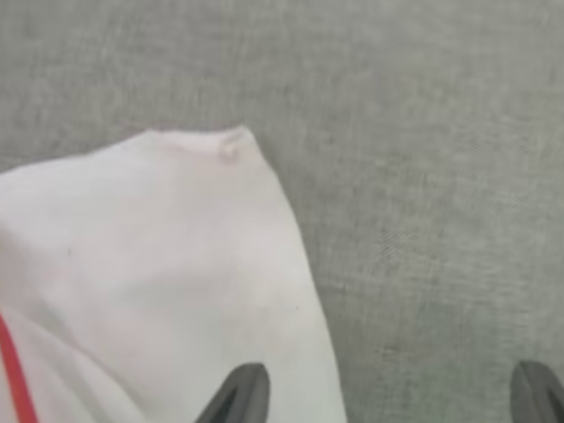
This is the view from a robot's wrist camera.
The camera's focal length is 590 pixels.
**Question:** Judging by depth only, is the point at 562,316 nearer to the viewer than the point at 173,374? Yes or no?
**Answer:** no

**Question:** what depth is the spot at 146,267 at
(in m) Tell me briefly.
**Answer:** About 0.153 m.

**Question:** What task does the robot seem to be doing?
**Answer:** It seems to be handling or getting ready to fold a piece of cloth.

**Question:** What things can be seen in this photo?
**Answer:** White cloth with a red stripe, grey woven surface, two dark gripper fingertips

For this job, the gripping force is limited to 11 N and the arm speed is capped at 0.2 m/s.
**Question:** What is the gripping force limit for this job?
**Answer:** The gripping force limit is 11 N.

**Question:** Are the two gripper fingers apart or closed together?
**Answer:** Apart, so open

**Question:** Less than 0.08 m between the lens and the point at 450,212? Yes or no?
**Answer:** no

